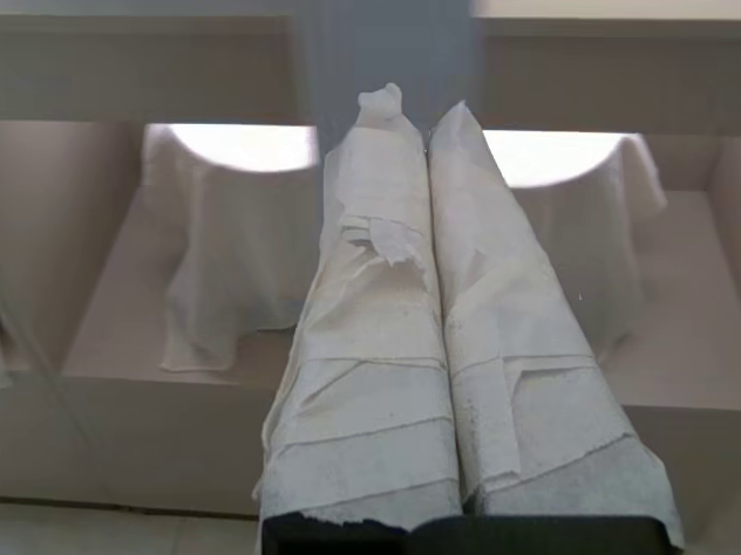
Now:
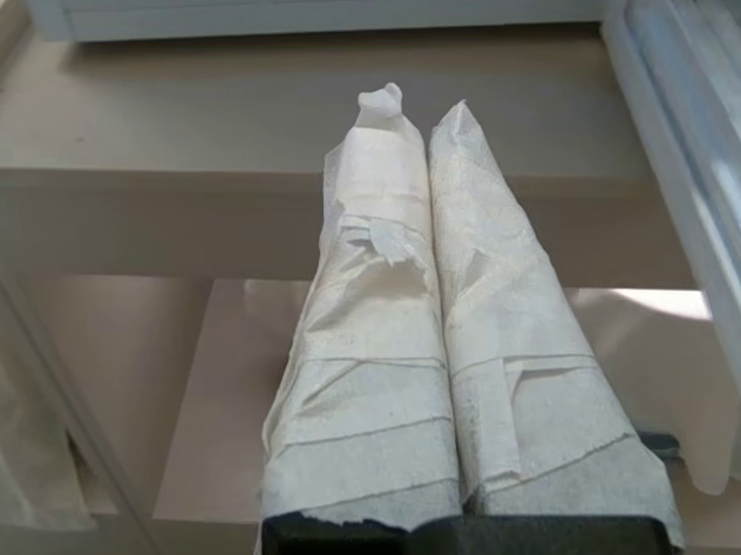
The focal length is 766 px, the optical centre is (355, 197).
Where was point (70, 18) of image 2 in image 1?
out of view
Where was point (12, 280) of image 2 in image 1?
out of view
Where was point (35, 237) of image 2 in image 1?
out of view
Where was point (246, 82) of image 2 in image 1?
out of view
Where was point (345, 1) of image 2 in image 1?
out of view
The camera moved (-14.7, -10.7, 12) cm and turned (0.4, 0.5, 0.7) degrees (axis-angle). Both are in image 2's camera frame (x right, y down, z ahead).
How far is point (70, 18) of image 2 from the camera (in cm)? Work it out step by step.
Match in image 1: out of view, so can't triangulate
Depth by eye ~ 46.4 cm
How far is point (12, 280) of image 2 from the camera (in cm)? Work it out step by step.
Match in image 1: out of view, so can't triangulate
Depth by eye ~ 51.4 cm
